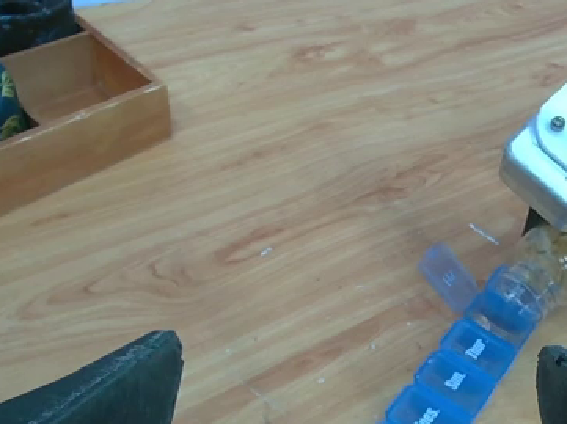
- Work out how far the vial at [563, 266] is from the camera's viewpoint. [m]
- It's roughly 0.330 m from the lens.
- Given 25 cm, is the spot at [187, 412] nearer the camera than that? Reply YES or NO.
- NO
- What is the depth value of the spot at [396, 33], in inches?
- Approximately 24.8 in.
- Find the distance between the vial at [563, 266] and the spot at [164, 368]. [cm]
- 26.5 cm
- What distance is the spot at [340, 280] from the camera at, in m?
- Close to 0.393 m.
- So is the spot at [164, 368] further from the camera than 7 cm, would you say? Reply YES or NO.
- YES
